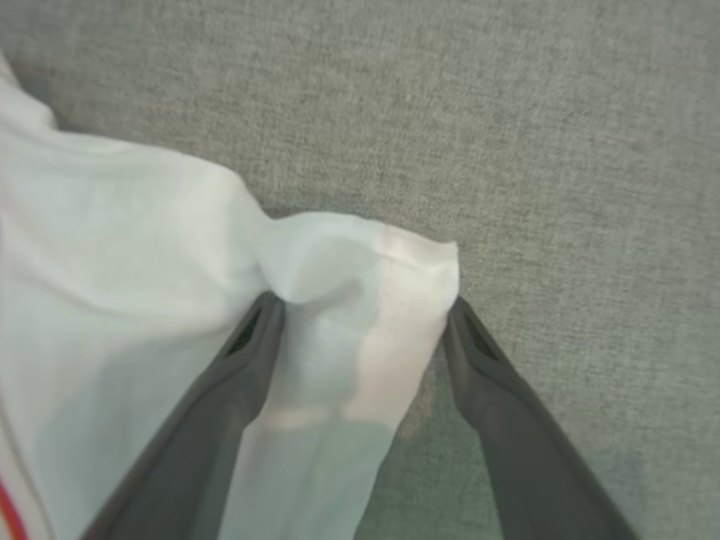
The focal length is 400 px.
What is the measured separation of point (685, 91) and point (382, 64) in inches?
3.26

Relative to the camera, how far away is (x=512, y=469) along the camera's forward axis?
7.0 cm

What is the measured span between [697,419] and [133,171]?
167mm

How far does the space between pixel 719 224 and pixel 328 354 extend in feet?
0.374

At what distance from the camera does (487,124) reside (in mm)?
98

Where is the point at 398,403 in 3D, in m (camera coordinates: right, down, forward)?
(0.010, 0.034, 0.101)

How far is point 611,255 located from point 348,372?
2.98 inches

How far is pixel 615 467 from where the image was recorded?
114 millimetres

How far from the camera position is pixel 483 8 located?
95 mm

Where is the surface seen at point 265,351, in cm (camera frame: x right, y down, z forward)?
(-2.1, 1.8, 8.4)

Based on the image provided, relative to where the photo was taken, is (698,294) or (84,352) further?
(698,294)

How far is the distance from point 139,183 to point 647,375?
0.141 metres

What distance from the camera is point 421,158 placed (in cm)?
9.6

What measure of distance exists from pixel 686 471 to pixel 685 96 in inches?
4.30

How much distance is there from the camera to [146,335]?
0.298ft

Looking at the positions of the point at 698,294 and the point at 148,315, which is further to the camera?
the point at 698,294

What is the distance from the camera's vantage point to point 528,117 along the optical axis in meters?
0.099

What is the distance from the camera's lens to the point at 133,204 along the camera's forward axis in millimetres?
86

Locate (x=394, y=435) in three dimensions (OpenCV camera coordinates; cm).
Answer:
(0.9, 4.3, 10.2)

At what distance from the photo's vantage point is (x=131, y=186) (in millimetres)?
85
